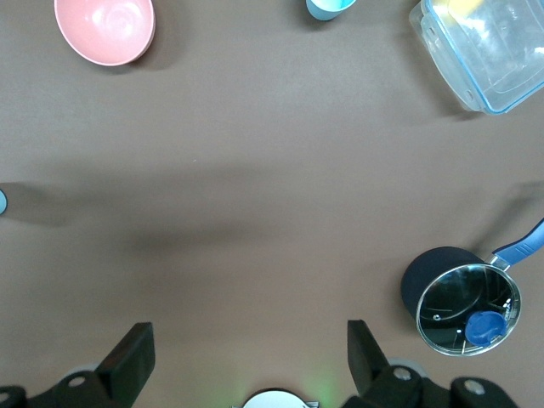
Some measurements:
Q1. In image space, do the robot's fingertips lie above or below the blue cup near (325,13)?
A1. Below

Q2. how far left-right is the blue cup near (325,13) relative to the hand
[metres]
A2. Right by 0.086 m

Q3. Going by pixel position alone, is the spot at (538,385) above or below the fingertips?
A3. Below

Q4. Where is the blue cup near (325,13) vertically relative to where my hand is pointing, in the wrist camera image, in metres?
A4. Up by 0.290 m

